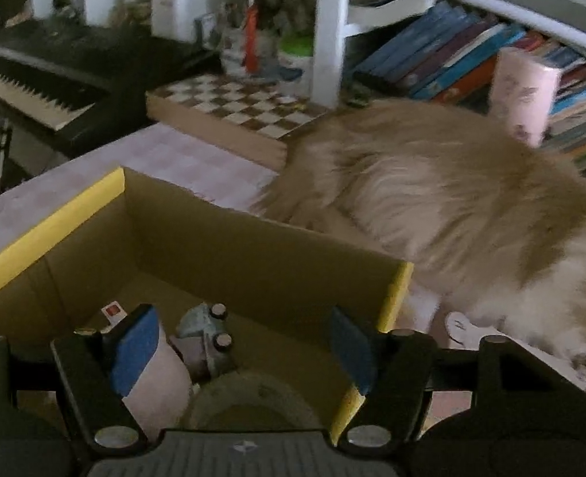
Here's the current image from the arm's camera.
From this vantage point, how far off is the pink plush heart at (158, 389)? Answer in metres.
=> 0.241 metres
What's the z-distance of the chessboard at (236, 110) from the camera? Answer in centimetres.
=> 59.7 centimetres
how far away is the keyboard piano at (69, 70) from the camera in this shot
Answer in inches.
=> 30.1 inches
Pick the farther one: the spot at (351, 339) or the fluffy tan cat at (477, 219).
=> The fluffy tan cat at (477, 219)
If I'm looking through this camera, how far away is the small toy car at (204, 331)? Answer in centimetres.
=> 30.3 centimetres
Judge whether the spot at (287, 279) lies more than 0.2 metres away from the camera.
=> Yep
